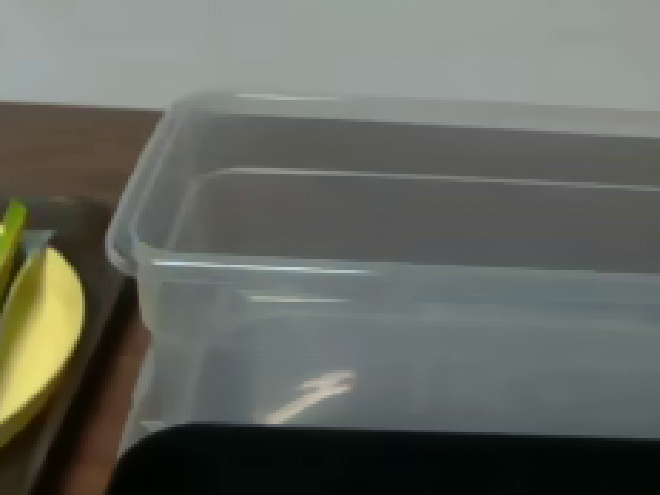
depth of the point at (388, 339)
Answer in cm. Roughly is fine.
29
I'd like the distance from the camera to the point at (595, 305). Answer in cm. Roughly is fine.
28
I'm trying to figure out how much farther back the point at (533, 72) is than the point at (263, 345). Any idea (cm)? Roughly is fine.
28
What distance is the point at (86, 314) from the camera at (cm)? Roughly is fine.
40
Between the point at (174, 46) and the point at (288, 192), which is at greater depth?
point at (174, 46)
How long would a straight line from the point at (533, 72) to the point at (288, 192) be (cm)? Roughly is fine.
25
